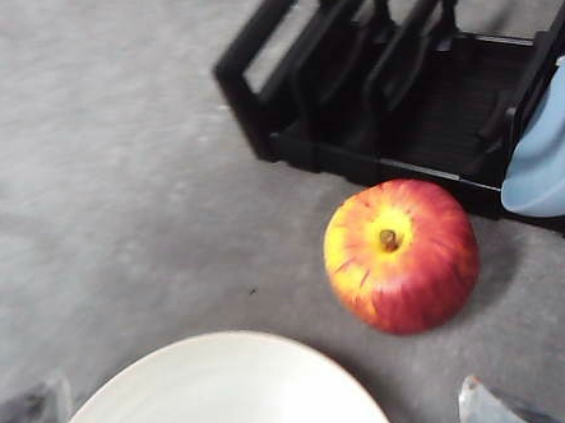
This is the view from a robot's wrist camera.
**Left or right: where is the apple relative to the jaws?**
right

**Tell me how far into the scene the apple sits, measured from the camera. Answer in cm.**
24.9 cm

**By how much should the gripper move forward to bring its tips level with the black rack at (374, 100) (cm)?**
19.2 cm

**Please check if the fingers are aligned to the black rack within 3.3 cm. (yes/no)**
no

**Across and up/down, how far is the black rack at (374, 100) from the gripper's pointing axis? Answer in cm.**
right by 5.4 cm / up by 5.3 cm

